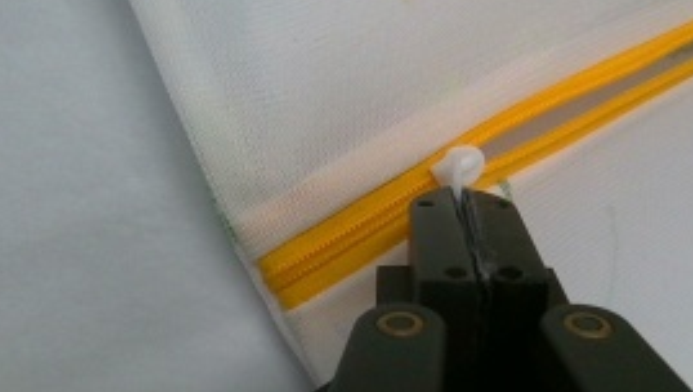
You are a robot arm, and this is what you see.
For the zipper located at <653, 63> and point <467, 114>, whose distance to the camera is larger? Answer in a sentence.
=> Between the zipper located at <653, 63> and point <467, 114>, the more distant from the lens is the zipper located at <653, 63>.
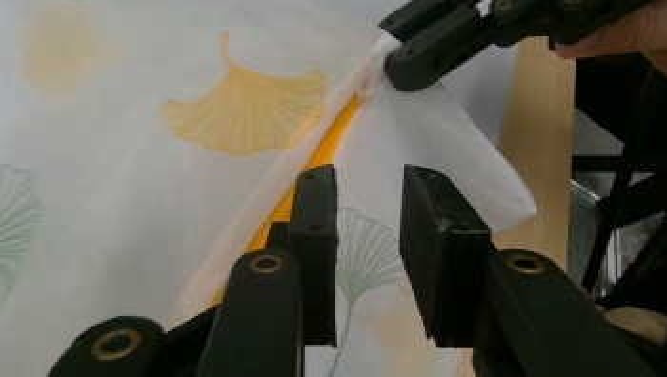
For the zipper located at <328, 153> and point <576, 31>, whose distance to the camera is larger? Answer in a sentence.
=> Between the zipper located at <328, 153> and point <576, 31>, the more distant from the lens is the zipper located at <328, 153>.
